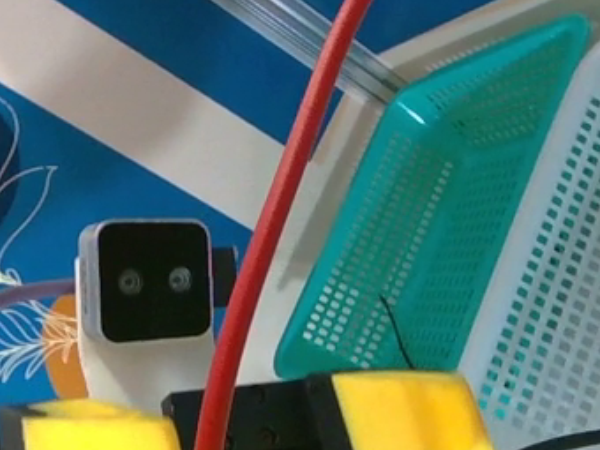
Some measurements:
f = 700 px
Prompt: Need depth of point (373, 66) from the camera.
Response: 857 mm

Prompt: Tell me which of point (279, 392) and point (205, 80) is more distant from the lens.
Response: Point (205, 80)

Prompt: Tell me the distance from the viewpoint to point (140, 4).
Response: 758 mm

Prompt: the depth at point (345, 115)?
Response: 870 mm

Prompt: What's the spatial distance between point (345, 115) and point (205, 80)?
Response: 182 mm

Prompt: What's the z-distance of point (315, 7) from the camera?
Response: 806 mm

Prompt: What distance is point (297, 59) from the camera at?
Response: 843 mm

